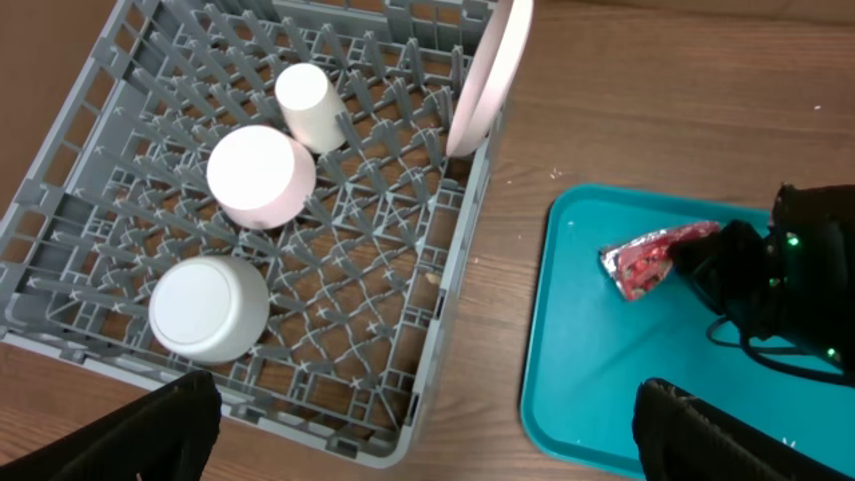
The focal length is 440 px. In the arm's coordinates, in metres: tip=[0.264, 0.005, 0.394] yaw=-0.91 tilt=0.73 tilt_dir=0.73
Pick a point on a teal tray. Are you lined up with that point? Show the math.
Teal tray: at (607, 342)
Where the gripper would land if lowered straight down: (449, 368)
Error right in the image ≈ 0.173 m
Error up in the image ≈ 0.028 m
Image right, in the arm's axes = (cos(yaw), sin(yaw)) = (cos(-0.91), sin(-0.91)) = (0.614, -0.790)
Image up, in the arm's axes = (-sin(yaw), cos(yaw)) = (0.790, 0.614)
Move = error right · image right + error up · image up = 0.173 · (0.614, -0.790) + 0.028 · (0.790, 0.614) = (0.128, -0.119) m
Target = tip + move = (0.264, 0.005) + (0.128, -0.119) = (0.392, -0.114) m
Distance to move = √(0.128² + (-0.119)²) = 0.175 m
Lined up (within 0.02 m)? 0.175 ≥ 0.02, so no
